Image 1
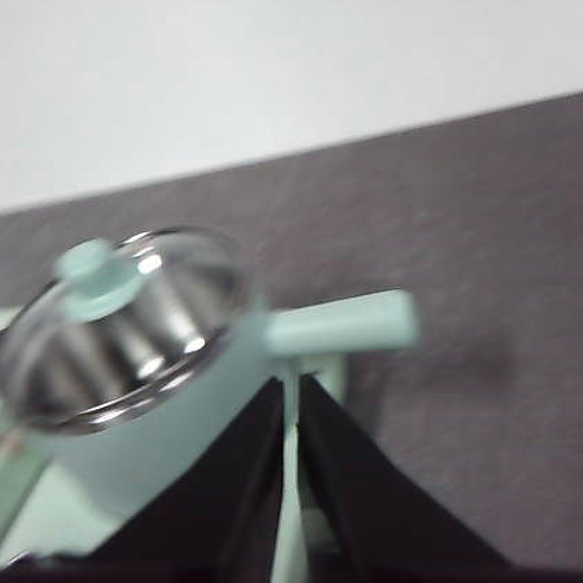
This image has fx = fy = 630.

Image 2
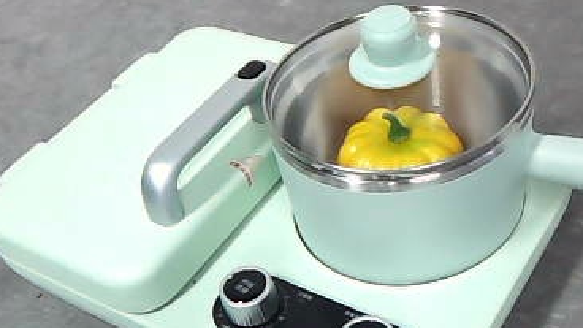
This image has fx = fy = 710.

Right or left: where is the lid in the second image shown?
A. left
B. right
B
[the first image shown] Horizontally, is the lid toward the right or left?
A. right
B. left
B
